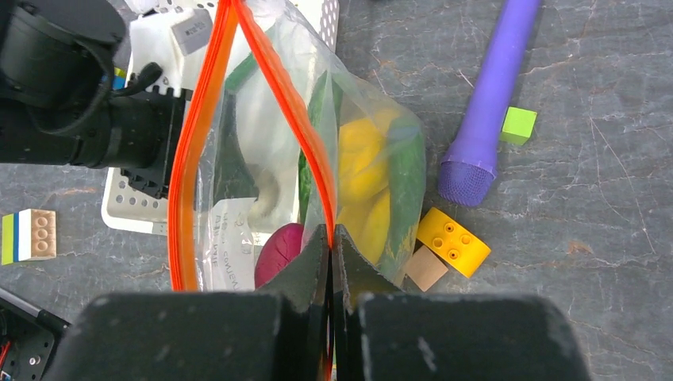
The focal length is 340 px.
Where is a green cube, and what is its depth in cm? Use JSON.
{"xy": [520, 119], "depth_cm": 30.5}
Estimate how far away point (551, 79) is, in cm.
32.8
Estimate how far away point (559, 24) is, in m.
0.334
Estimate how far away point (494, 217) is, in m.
0.321
